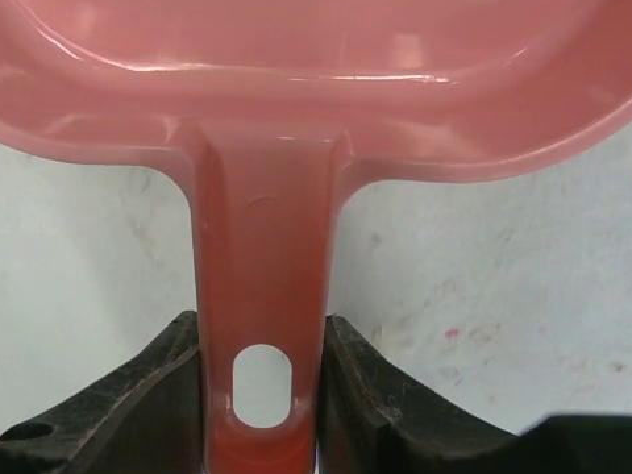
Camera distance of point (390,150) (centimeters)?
11 cm
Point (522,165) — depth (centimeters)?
10 cm
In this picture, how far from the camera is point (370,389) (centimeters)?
9 cm
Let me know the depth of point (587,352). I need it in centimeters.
24 cm
